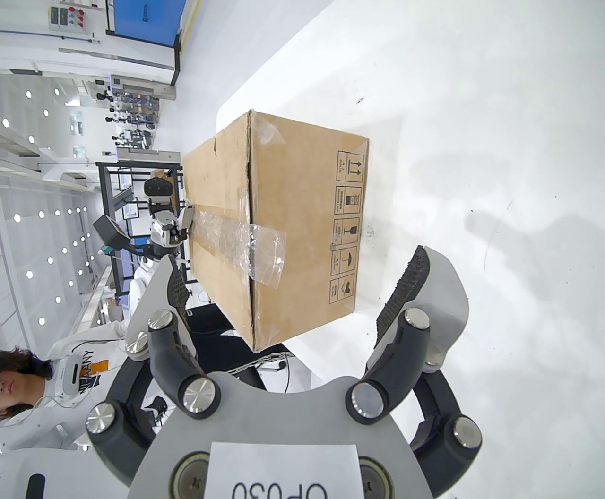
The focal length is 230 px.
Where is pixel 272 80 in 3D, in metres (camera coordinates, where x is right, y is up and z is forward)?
(-0.032, 0.309, 0.415)

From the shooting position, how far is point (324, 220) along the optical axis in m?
0.26

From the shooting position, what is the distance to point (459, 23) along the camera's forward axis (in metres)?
0.17

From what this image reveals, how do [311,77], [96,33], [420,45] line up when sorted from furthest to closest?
[96,33]
[311,77]
[420,45]

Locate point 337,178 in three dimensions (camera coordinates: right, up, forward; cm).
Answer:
(5.3, 7.3, 25.2)

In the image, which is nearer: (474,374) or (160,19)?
(474,374)

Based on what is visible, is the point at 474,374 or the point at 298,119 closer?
the point at 474,374

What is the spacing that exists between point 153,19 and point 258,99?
14.590 feet

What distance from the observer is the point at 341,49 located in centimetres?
28.2

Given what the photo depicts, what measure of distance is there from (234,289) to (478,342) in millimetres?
259

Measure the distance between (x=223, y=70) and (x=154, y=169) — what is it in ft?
5.41

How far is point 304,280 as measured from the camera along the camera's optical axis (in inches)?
10.14

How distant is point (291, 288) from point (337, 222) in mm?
94

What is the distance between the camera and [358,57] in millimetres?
264

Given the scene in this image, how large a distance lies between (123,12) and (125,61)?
0.70 m

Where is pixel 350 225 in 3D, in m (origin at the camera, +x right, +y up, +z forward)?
(0.073, 0.023, 0.280)

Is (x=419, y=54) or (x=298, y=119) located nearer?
(x=419, y=54)

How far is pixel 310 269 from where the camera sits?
0.26 m

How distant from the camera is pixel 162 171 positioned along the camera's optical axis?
54.04 inches

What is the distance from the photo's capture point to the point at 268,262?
22.6cm

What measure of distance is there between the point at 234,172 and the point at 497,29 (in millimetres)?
259

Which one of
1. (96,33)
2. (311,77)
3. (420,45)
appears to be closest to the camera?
(420,45)

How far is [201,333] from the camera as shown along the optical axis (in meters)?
0.99
